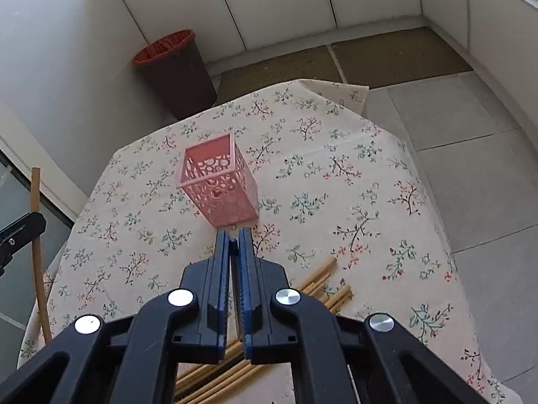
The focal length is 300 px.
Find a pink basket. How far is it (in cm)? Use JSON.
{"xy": [216, 179], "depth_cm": 34.7}
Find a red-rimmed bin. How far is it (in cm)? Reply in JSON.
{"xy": [170, 63], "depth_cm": 99.1}
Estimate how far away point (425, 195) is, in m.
0.34
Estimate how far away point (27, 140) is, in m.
0.50
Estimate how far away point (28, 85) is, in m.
0.62
